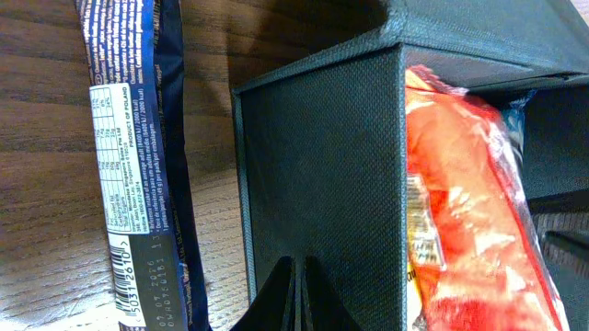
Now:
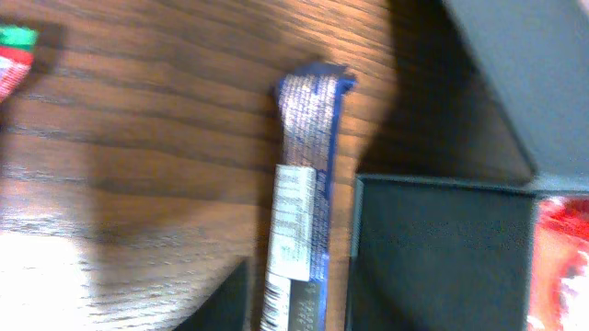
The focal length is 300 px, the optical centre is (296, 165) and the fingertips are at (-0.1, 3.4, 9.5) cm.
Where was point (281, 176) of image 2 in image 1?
[92, 101]
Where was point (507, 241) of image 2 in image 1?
[374, 122]
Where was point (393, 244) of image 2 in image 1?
[275, 164]
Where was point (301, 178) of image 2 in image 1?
[113, 99]
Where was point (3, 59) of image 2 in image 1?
out of view
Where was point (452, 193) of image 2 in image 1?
[315, 77]
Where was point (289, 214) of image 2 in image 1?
[110, 152]
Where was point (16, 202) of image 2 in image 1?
out of view
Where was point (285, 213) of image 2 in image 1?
[106, 151]
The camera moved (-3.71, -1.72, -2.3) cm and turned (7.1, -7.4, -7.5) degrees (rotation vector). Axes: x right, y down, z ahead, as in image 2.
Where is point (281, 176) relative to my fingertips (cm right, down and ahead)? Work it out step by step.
Same point in image 1: (92, 101)
Lens distortion: small
Corrected for the turn = (92, 101) rotated by (-7.1, 7.4, 7.5) degrees = (155, 121)
Parallax in x = 155 - 281 = -126 px
Pixels from centre = 155 - 296 = -141 px
Depth = (focal length * move right - pixels from centre * move ahead) / parallax = (300 * (-3.71) - (-141) * (-2.3)) / (-126) = (-1113 - 324.3) / (-126) = -1437.3 / (-126) = 11.4 cm
Right of the camera = (x - centre x) * depth / focal length = (281 - 296) * 11.4 / 300 = -0.6 cm
Down from the camera = (y - centre y) * depth / focal length = (176 - 165) * 11.4 / 300 = 0.4 cm
From the fingertips = (right, down, depth) - fingertips = (-0.6, 0.4, 11.4) - (-0.1, 3.4, 9.5) = (-0.5, -3.0, 1.9) cm
Between the fingers? no
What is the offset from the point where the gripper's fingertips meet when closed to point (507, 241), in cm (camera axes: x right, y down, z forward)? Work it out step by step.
Same point in image 1: (374, 122)
Lens distortion: small
Corrected for the turn = (374, 122) rotated by (-7.1, 7.4, 7.5) degrees = (419, 172)
Parallax in x = 419 - 507 = -88 px
Pixels from centre = 419 - 296 = 123 px
Depth = (focal length * move right - pixels from centre * move ahead) / parallax = (300 * (-3.71) - 123 * (-2.3)) / (-88) = (-1113 - (-282.9)) / (-88) = -830.1 / (-88) = 9.4 cm
Right of the camera = (x - centre x) * depth / focal length = (507 - 296) * 9.4 / 300 = 6.6 cm
Down from the camera = (y - centre y) * depth / focal length = (241 - 165) * 9.4 / 300 = 2.4 cm
From the fingertips = (right, down, depth) - fingertips = (6.6, 2.4, 9.4) - (-0.1, 3.4, 9.5) = (6.7, -1.0, -0.1) cm
Between the fingers? no
